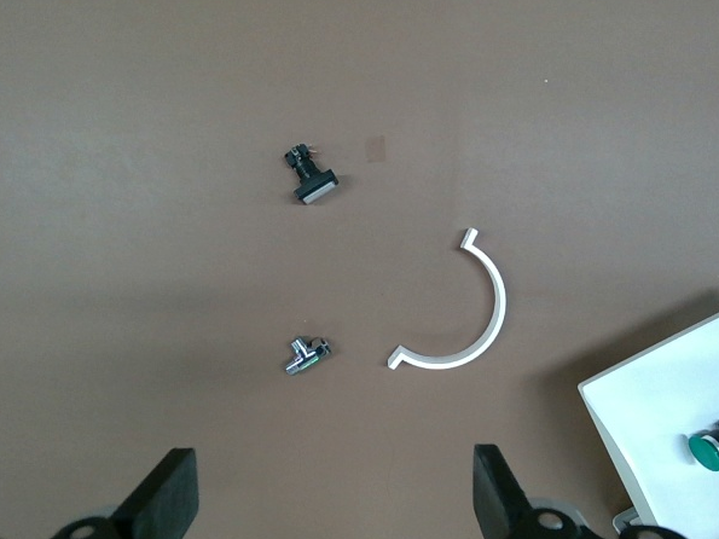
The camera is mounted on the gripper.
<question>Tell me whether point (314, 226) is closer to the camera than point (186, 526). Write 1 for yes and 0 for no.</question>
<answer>0</answer>
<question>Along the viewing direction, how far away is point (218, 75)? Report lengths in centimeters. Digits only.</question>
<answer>55.2</answer>
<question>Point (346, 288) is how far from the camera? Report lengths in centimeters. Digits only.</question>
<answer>57.4</answer>
